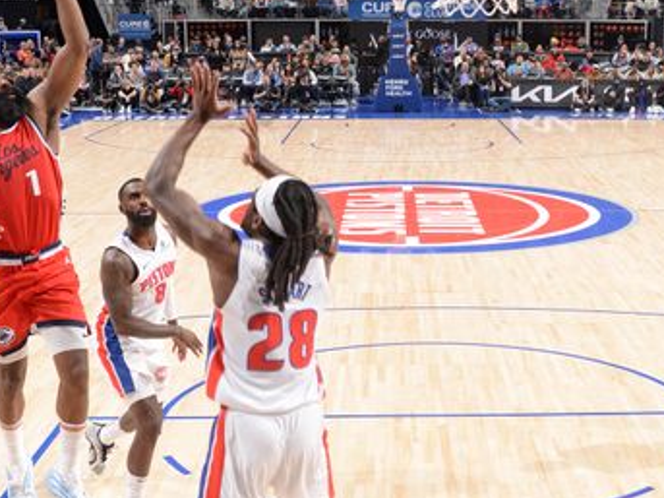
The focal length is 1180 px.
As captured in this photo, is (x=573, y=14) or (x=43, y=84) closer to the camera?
(x=43, y=84)

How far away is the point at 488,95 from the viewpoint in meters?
26.9

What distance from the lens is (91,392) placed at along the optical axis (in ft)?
24.0

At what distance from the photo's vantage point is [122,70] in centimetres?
2665

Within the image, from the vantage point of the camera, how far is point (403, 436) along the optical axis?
653cm

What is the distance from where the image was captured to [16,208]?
5.25 meters

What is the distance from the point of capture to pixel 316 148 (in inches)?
763

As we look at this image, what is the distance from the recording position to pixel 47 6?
102ft

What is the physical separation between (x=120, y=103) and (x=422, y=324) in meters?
18.9

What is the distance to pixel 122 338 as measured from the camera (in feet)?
17.6

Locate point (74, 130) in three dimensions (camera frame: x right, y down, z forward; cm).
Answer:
(-473, -217, 2257)

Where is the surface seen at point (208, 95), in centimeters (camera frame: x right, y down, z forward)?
(-38, -47, 374)

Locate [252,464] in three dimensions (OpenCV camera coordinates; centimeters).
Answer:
(-24, 66, 362)

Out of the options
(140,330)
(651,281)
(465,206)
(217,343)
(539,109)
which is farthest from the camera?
(539,109)

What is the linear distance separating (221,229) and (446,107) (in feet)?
79.2

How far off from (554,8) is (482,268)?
20.1 metres

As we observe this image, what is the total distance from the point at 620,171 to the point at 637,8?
14108 millimetres

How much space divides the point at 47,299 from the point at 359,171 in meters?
11.5

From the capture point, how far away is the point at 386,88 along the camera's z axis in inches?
1038

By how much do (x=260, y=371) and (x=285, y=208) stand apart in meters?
0.51

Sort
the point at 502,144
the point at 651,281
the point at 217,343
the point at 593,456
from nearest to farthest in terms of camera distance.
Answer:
the point at 217,343 < the point at 593,456 < the point at 651,281 < the point at 502,144

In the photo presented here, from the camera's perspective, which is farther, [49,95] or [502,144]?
[502,144]
